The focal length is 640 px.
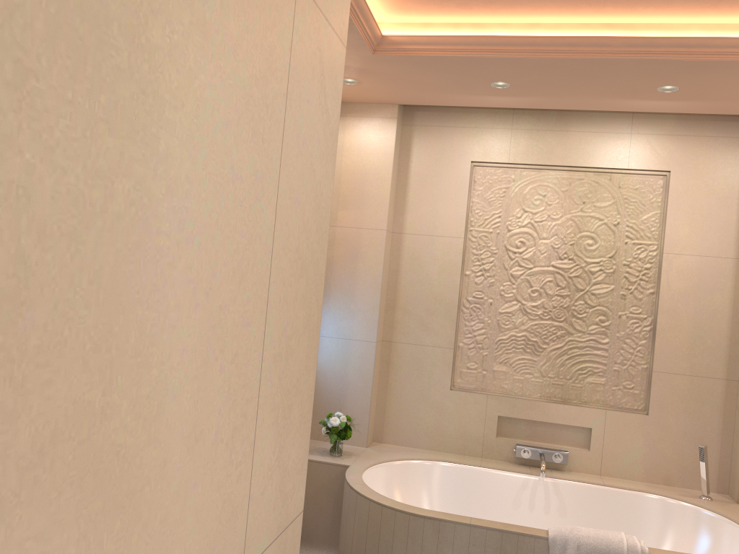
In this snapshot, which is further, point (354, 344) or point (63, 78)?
point (354, 344)

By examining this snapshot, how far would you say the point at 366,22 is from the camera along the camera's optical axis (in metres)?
2.63

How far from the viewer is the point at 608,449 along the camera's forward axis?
11.4 ft

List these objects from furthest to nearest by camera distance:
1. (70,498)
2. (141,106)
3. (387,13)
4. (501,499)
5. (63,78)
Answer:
(501,499) → (387,13) → (141,106) → (70,498) → (63,78)

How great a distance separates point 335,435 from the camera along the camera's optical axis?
3373 millimetres

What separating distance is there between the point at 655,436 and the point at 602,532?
1112 millimetres

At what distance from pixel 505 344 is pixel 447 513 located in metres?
1.22

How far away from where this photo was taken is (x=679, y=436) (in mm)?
3411

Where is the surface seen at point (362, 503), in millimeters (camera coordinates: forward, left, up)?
(2831, 30, -1004)

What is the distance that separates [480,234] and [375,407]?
3.87 feet

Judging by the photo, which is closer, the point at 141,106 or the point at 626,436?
the point at 141,106

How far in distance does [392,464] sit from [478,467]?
474 mm

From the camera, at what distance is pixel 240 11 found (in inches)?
21.8

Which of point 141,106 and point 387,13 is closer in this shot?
point 141,106

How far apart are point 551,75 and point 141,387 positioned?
2.85 meters

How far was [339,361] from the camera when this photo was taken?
3.67 meters

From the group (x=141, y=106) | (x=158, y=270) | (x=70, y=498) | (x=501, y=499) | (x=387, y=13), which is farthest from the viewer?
(x=501, y=499)

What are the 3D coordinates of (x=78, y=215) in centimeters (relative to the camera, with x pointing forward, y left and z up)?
(37, 17, 4)

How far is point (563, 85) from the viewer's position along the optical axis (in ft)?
10.0

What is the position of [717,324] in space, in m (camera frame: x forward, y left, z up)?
(3.38, -1.84, -0.25)

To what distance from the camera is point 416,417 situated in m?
3.72

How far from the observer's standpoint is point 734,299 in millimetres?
3370

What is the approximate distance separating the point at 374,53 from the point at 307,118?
7.50ft
